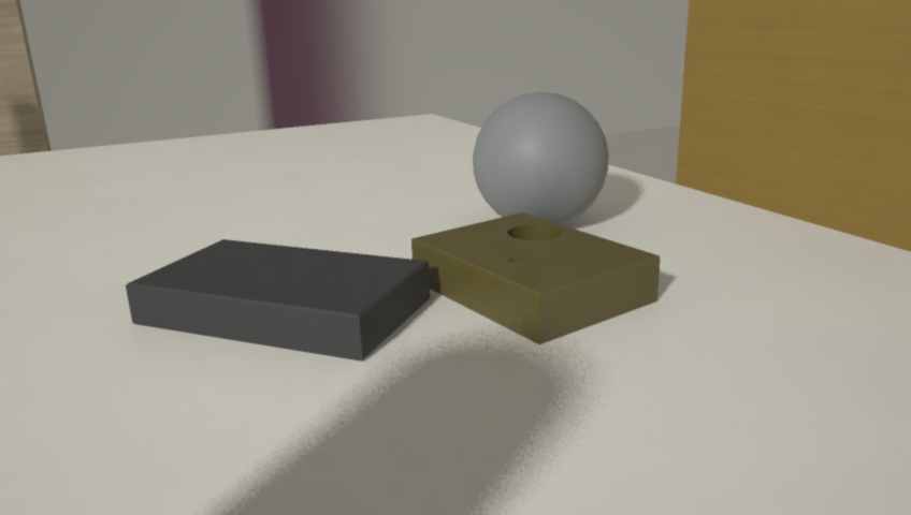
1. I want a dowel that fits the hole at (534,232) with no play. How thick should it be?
22 millimetres.
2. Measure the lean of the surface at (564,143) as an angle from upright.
27°.
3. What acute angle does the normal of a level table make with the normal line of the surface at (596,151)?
76°.
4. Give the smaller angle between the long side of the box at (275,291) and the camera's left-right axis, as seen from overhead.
21°.
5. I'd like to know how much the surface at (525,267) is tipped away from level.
1°.
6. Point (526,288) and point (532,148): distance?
105 millimetres.
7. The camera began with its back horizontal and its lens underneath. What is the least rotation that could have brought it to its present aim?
71°.
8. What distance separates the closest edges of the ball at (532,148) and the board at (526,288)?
10 millimetres.
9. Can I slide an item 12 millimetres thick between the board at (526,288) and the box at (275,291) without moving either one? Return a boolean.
False
